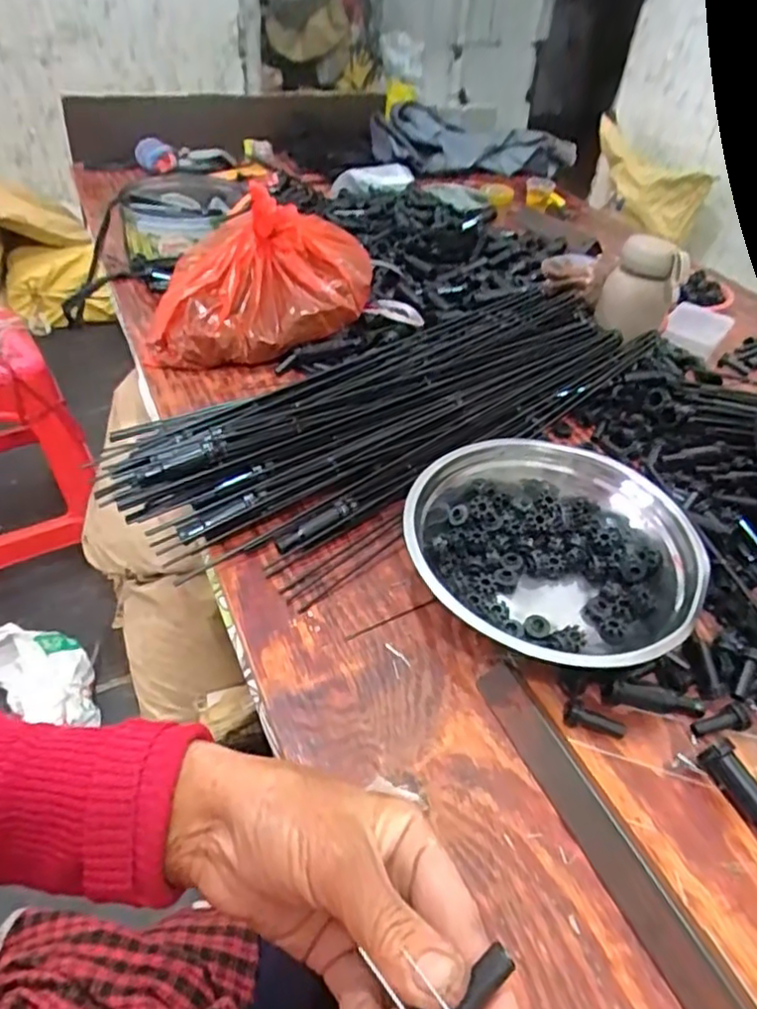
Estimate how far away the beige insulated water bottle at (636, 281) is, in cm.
76.5
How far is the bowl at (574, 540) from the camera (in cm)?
50.7
